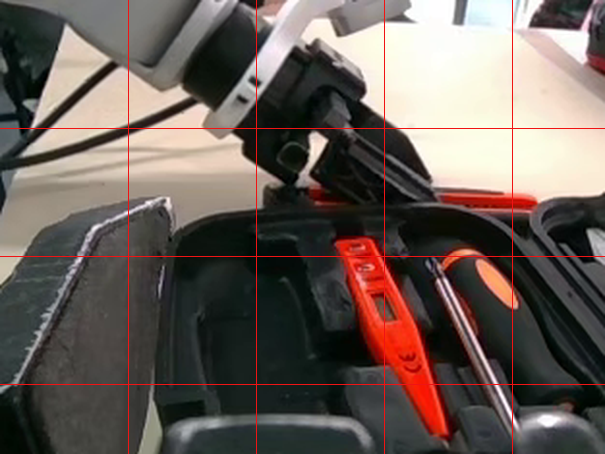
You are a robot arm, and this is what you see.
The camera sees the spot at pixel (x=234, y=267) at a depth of thirty centimetres.
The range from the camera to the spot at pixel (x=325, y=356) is twenty-seven centimetres.
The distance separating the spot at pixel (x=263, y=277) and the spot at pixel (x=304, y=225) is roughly three centimetres.
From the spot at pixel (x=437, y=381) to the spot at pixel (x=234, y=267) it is ten centimetres.
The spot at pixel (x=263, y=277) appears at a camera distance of thirty centimetres.
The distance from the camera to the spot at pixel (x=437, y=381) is twenty-four centimetres.
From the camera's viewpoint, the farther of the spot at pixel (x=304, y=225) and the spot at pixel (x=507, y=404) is the spot at pixel (x=304, y=225).
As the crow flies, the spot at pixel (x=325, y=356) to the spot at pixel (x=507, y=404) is seven centimetres.
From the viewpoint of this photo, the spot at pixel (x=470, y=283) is twenty-eight centimetres away.
